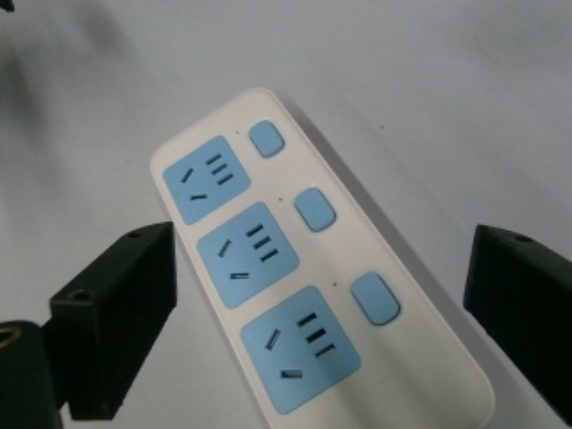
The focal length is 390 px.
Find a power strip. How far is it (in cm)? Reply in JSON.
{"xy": [354, 358], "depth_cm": 13.3}
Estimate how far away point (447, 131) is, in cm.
18.6
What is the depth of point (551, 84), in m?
0.181
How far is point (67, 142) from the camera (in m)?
0.251
